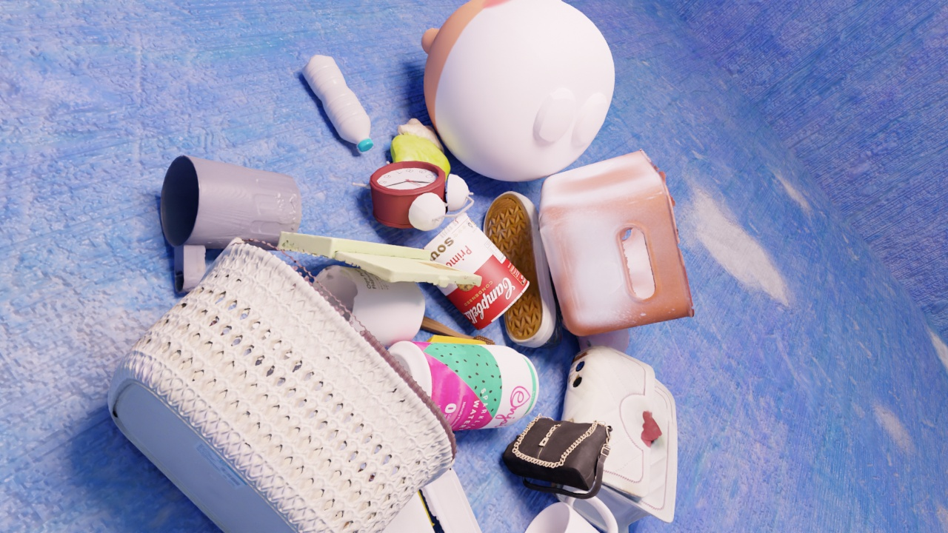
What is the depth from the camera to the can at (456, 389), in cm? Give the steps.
Edges: (401, 365), (533, 365)
True span across the line of sight ≈ 13.6 cm
Apparent span = 533 - 401 = 132 px
Focal length ≈ 680 px
Distance = focal length × true span / apparent span = 680 × 13.6 / 132 = 70.1 cm
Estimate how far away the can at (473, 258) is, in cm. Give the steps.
Edges: (437, 234), (507, 309)
True span across the line of sight ≈ 12.3 cm
Apparent span = √((507 - 437)² + (309 - 234)²) = 103 px
Distance = focal length × true span / apparent span = 680 × 12.3 / 103 = 81.2 cm
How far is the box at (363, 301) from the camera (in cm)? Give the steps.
Edges: (315, 278), (425, 304)
True span across the line of sight ≈ 10.9 cm
Apparent span = √((425 - 315)² + (304 - 278)²) = 113 px
Distance = focal length × true span / apparent span = 680 × 10.9 / 113 = 65.6 cm
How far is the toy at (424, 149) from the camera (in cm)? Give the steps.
Edges: (390, 148), (450, 167)
True span across the line of sight ≈ 8.6 cm
Apparent span = √((450 - 390)² + (167 - 148)²) = 63 px
Distance = focal length × true span / apparent span = 680 × 8.6 / 63 = 92.8 cm
